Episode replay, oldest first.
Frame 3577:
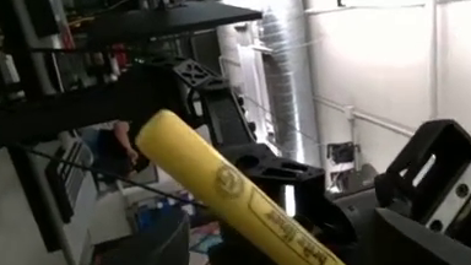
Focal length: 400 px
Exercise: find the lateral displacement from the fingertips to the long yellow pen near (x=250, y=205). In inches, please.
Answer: Laterally, the long yellow pen near (x=250, y=205) lies away from the gripper tips by 0.3 inches to the left.
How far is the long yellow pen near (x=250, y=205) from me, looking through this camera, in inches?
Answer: The range from the camera to the long yellow pen near (x=250, y=205) is 3.4 inches.
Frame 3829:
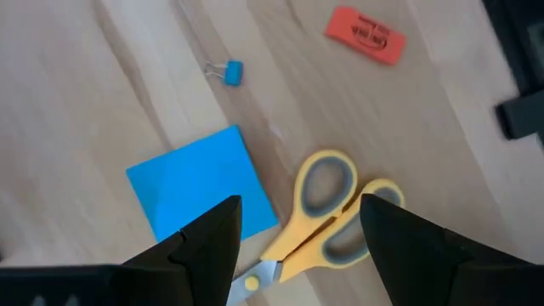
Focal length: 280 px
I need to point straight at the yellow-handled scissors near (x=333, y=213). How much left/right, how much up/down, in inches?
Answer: To center the yellow-handled scissors near (x=333, y=213) on the tool axis, the gripper moves 1.0 inches to the right and 1.5 inches down.
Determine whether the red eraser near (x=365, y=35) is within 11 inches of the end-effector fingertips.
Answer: Yes.
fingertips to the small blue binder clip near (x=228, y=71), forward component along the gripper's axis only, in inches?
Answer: The small blue binder clip near (x=228, y=71) lies ahead of the gripper tips, along the gripper axis, by 3.2 inches.
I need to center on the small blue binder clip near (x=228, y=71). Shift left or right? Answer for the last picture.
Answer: The small blue binder clip near (x=228, y=71) lies to the gripper's left.
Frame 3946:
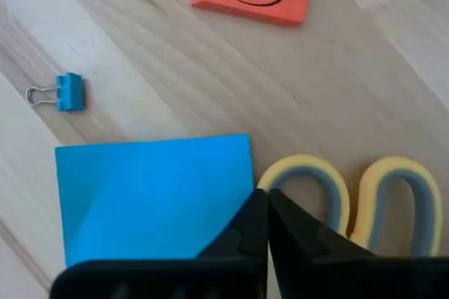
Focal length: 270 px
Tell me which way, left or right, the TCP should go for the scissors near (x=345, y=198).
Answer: Aligning the TCP with the scissors near (x=345, y=198) requires a shift to the right.
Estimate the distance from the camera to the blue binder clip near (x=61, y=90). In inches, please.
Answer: The camera's distance to the blue binder clip near (x=61, y=90) comes out to 4.2 inches.
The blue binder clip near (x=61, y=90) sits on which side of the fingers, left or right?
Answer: The side of the gripper that the blue binder clip near (x=61, y=90) is on is the left.
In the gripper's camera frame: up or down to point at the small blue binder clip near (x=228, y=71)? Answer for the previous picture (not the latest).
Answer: To face the small blue binder clip near (x=228, y=71) head-on, the arm should shift in its camera frame up.
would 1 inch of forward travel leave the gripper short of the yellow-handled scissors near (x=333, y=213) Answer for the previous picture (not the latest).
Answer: Yes.
